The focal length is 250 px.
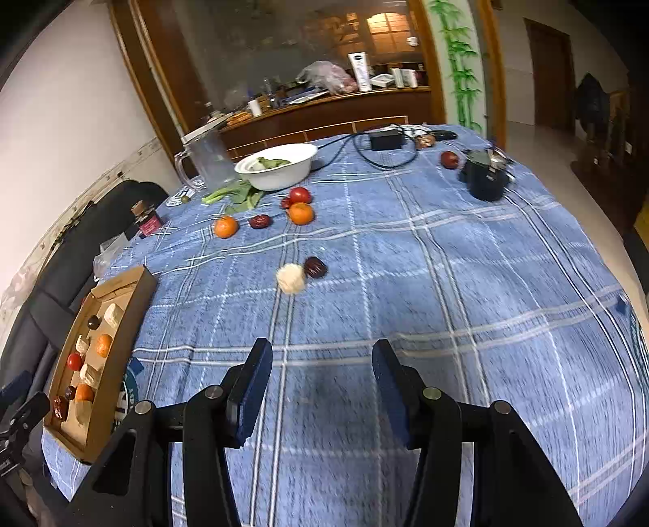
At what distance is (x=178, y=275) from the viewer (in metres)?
0.332

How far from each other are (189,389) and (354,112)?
3.107ft

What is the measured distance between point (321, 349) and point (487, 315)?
143 mm

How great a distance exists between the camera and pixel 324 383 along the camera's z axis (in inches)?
6.95

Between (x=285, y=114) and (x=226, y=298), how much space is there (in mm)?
869

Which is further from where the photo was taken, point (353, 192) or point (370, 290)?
point (353, 192)

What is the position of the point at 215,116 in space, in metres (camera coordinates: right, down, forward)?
(-0.545, -0.846, 1.001)

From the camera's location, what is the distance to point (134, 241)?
1.612 ft

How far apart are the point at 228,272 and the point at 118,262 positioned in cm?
37.6

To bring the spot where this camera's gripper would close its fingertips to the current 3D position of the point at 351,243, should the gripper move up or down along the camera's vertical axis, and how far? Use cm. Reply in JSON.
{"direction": "up", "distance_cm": 7.7}

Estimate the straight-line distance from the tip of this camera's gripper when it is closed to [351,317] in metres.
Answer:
0.086

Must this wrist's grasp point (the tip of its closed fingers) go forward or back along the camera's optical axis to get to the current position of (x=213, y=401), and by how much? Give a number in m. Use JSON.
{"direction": "back", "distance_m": 0.061}

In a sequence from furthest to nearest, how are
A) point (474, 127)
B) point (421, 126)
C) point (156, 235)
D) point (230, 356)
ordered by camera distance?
point (474, 127) → point (421, 126) → point (156, 235) → point (230, 356)

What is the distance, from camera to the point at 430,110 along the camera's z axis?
67.8cm

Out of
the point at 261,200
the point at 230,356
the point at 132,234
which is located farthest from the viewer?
the point at 132,234

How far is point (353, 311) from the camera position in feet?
0.704

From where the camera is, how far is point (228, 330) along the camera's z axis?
0.775 feet

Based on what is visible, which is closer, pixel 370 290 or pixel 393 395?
pixel 393 395

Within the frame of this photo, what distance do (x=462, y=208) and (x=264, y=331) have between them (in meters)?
0.269

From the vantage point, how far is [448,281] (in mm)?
205

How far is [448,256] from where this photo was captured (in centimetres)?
22.3

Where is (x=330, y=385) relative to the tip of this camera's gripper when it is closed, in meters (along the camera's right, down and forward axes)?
(0.007, 0.042, 0.045)

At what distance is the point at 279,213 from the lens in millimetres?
357

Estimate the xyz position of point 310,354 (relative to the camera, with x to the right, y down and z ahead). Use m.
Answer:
(-0.008, 0.061, 0.197)

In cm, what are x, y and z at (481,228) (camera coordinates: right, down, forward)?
(18.2, -5.8, 23.5)

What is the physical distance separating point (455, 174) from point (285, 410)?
0.389 metres

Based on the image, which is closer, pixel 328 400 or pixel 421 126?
pixel 328 400
